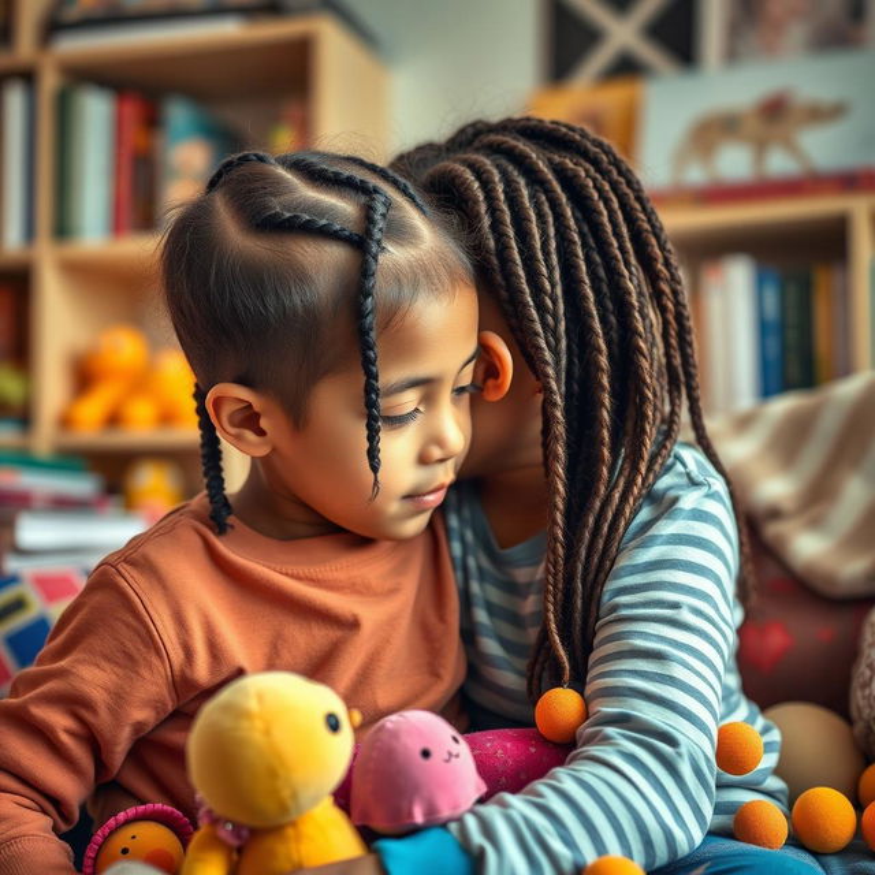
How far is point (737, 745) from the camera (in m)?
0.805
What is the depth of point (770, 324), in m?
2.049
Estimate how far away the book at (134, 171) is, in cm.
242.8
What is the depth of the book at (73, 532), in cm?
170.9
